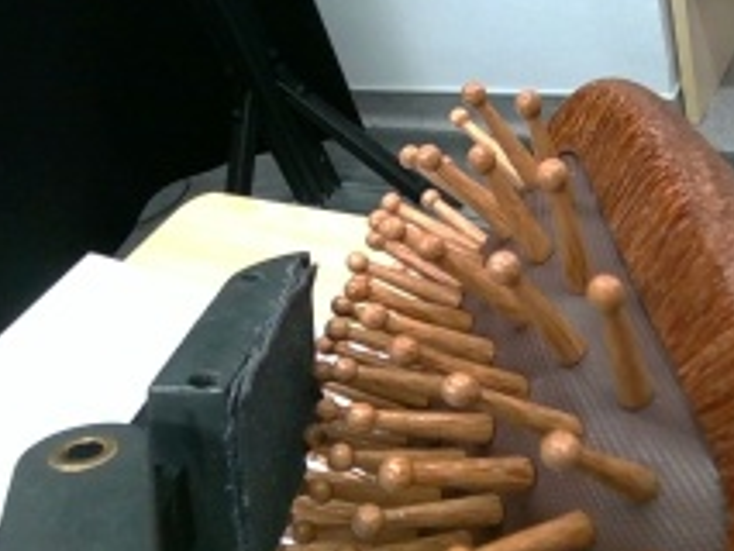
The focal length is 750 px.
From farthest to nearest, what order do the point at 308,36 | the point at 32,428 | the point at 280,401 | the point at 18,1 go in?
the point at 308,36
the point at 18,1
the point at 32,428
the point at 280,401

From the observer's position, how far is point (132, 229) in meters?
1.572

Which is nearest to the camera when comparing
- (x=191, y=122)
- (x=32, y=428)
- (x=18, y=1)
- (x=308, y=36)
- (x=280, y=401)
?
(x=280, y=401)

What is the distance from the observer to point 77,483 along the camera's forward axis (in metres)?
0.068

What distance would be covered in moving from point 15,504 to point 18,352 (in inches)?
18.39

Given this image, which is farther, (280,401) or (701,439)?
(280,401)

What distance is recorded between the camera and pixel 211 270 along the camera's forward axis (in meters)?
0.514

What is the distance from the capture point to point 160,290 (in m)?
0.487

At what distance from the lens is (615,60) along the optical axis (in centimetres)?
135.4

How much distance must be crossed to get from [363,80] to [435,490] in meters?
1.757

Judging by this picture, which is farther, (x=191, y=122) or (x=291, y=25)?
(x=191, y=122)

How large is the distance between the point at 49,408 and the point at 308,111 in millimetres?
1135

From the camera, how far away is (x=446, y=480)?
81 millimetres

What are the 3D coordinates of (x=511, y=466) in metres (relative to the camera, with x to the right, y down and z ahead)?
(0.016, 0.021, 0.081)

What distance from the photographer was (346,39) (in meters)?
1.700

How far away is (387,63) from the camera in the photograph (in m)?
1.681

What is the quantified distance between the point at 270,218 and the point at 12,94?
980 mm

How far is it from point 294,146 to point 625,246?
151.1 centimetres

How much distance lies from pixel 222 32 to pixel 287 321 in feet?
4.701

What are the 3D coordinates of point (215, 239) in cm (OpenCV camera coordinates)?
(-10.6, -2.6, 54.6)

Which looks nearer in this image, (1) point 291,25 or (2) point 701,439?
(2) point 701,439

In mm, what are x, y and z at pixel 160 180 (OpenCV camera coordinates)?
(-421, -197, 1592)

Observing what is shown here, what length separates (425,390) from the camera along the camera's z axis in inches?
3.53
